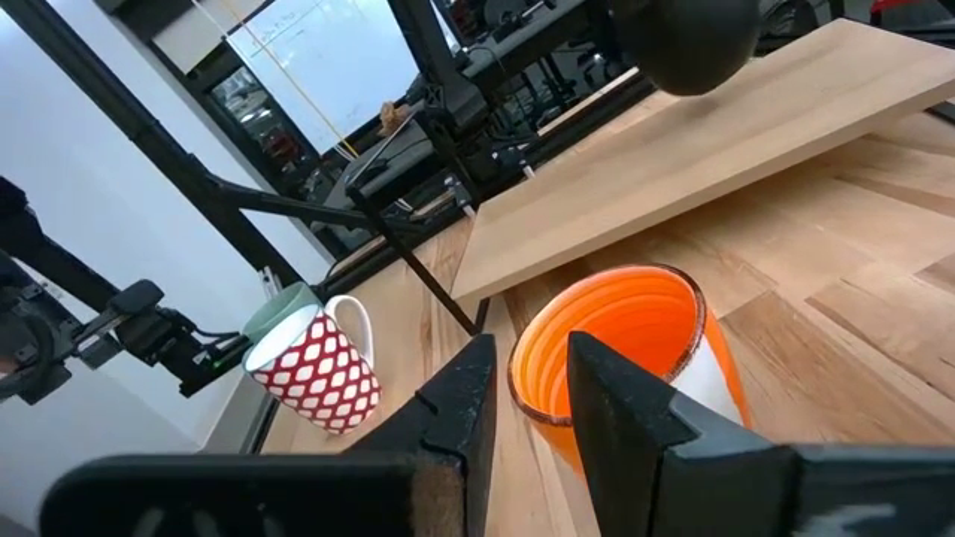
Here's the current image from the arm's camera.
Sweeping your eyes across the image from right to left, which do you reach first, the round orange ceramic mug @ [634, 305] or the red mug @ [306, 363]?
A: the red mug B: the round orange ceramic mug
B

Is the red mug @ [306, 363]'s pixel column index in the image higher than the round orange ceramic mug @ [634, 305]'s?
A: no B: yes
A

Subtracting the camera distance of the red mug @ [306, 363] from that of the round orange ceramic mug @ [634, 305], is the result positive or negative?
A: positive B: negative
B

